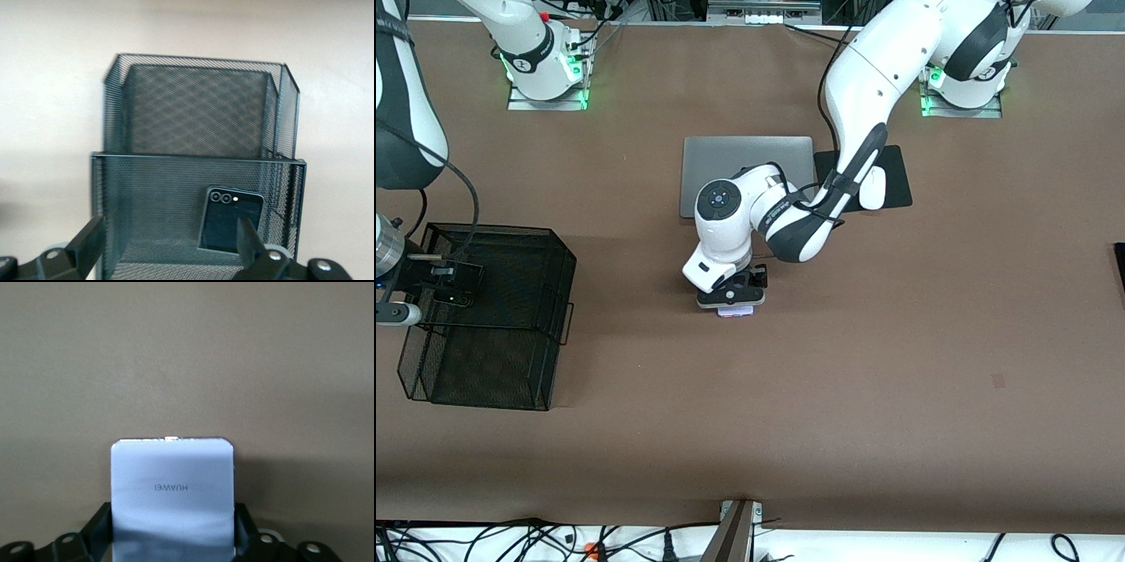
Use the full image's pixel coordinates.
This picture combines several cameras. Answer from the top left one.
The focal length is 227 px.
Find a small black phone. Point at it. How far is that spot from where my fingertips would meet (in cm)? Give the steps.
Where the fingertips would meet: at (173, 222), depth ≈ 16.4 cm
Small black phone: at (229, 220), depth ≈ 27.7 cm
Ahead = object depth - fingertip depth = 27.7 - 16.4 = 11.3 cm
Right of the fingertips ≈ 6.2 cm
Down from the fingertips ≈ 3.8 cm
Straight-line distance = √(ahead² + right² + down²) = √(11.3² + 6.2² + 3.8²) = 13.4 cm
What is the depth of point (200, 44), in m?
0.390
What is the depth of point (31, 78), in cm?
39.0
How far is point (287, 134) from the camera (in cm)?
30.8
